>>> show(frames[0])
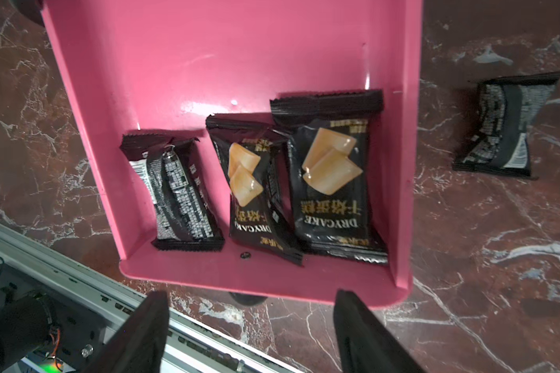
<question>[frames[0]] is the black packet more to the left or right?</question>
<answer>right</answer>
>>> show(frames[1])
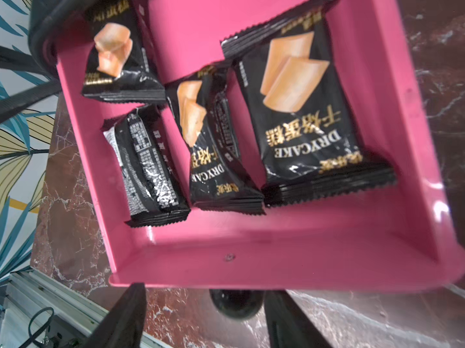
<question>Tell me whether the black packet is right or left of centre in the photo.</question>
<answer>left</answer>
